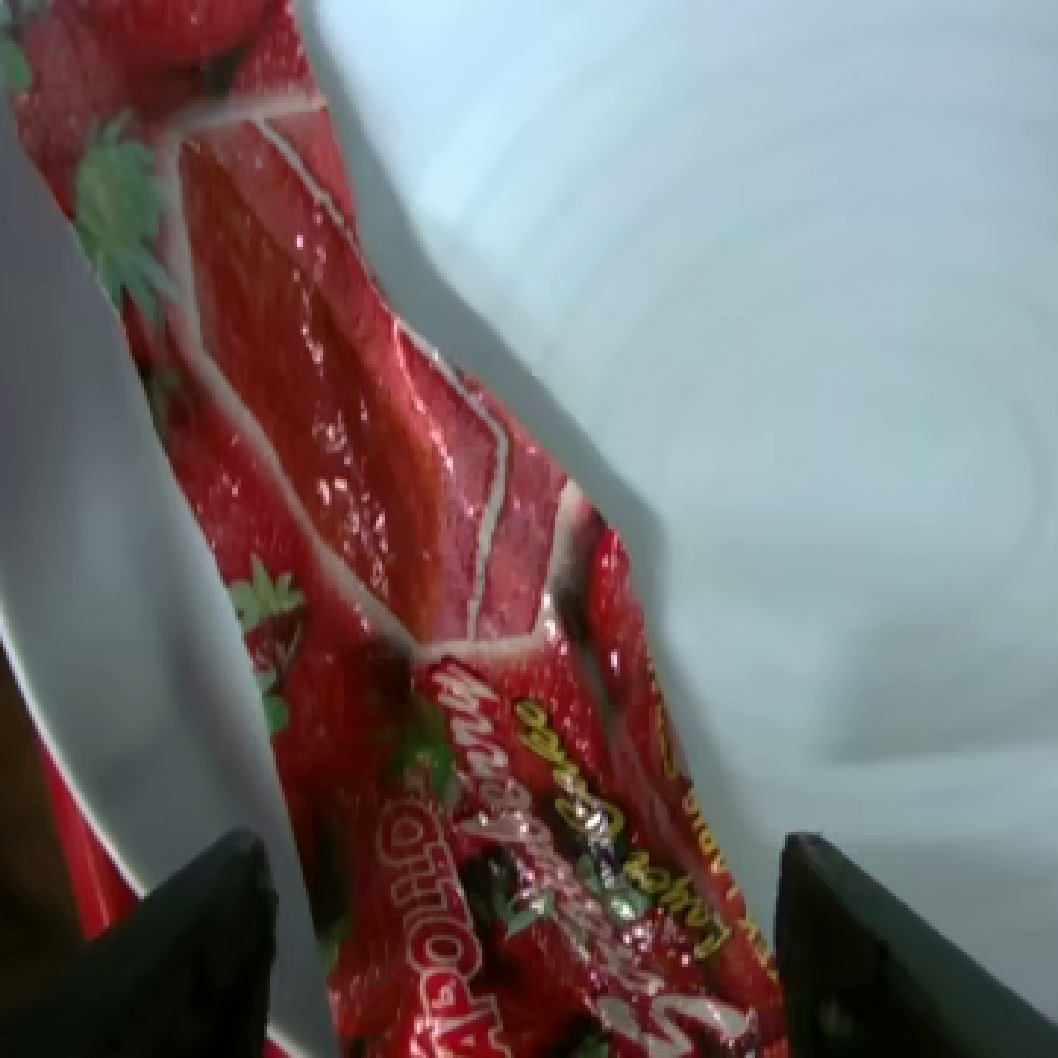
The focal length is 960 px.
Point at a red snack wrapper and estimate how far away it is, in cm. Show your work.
Pixel: (527, 912)
Edges: (228, 581), (555, 465)
Apparent span = √((555 - 228)² + (581 - 465)²) = 347 px
Physical span ≈ 3.7 cm
Depth = focal length · physical span / apparent span = 960 · 3.7 / 347 = 10.2 cm
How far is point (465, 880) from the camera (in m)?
0.10
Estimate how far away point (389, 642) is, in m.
0.10
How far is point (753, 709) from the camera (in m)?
0.12
